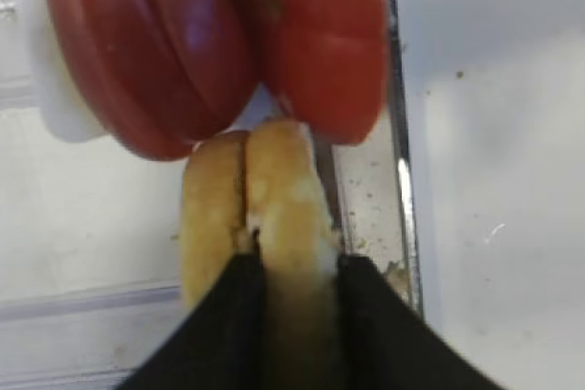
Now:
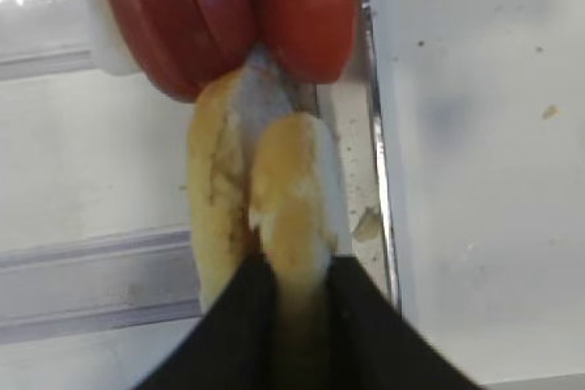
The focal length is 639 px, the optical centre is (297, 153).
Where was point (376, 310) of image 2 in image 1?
on the gripper
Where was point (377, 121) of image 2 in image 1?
[403, 163]
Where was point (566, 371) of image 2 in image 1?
out of view
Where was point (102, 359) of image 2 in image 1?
out of view
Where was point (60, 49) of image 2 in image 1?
[24, 79]
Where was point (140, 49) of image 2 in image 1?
[105, 111]
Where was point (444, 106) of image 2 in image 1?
[486, 149]
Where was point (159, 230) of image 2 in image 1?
[146, 286]
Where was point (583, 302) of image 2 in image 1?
out of view
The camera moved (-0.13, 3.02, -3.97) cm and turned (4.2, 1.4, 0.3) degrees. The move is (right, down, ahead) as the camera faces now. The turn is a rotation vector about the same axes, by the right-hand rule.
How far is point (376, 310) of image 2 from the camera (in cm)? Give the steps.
Match in image 1: it moves with the camera, so can't triangulate
Depth by eye ~ 9.4 cm
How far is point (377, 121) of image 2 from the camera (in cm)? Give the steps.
Match in image 1: (403, 163)
Lens distortion: small
Without the rotation = (403, 163) rotated by (-4.2, -1.4, -0.3) degrees = (388, 209)
Disparity in y = 209 - 121 = 88 px
Pixels from centre = 209 - 153 = 56 px
Depth = (focal length * move down - pixels from centre * move ahead) / disparity = (639 * 3.02 - 56 * (-3.97)) / 88 = (1929.78 - (-222.32)) / 88 = 2152.1 / 88 = 24.5 cm
